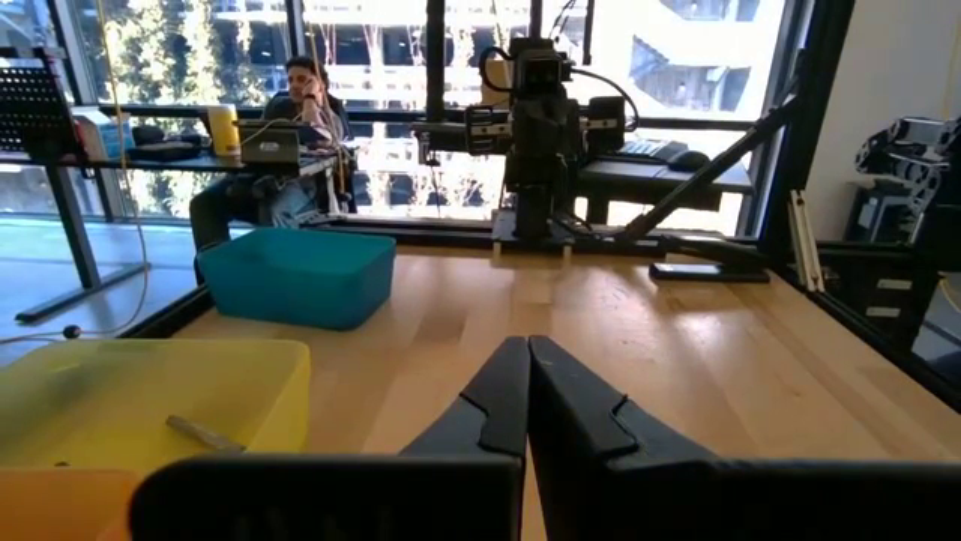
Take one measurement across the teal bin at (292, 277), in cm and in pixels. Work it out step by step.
Physical span ≈ 19.8 cm
Opposite edges: (200, 270), (390, 285)
Span in pixels = √((390 − 200)² + (285 − 270)²) = 191 px
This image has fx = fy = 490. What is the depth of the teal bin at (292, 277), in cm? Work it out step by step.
Depth = focal length × physical span ÷ span in pixels = 490 × 19.8 ÷ 191 = 50.8 cm
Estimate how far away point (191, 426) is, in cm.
34.5
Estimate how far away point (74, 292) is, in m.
2.555
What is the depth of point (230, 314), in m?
0.524
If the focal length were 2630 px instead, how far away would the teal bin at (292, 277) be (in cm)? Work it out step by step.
Depth = focal length × physical span ÷ span in pixels = 2630 × 19.8 ÷ 191 = 272.6 cm
